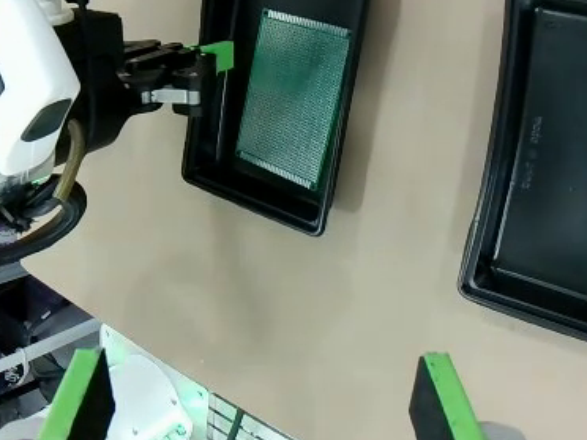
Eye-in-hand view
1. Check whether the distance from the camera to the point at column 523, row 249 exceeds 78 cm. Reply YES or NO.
NO.
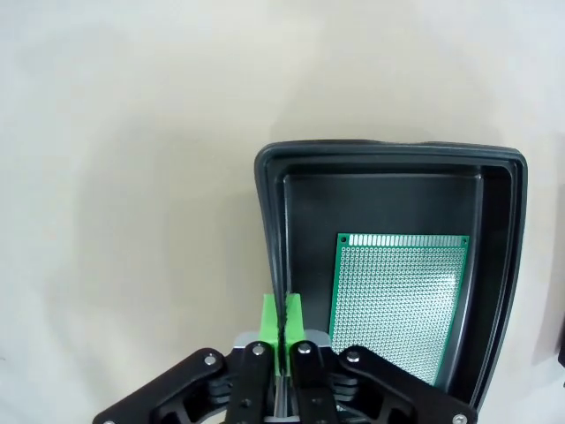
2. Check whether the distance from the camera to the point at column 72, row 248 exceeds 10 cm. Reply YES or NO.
YES.
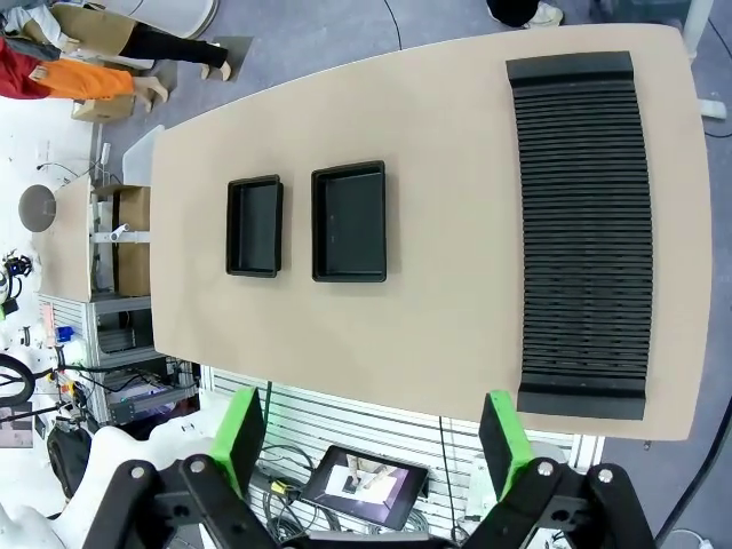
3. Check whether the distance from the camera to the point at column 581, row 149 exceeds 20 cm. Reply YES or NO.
YES.
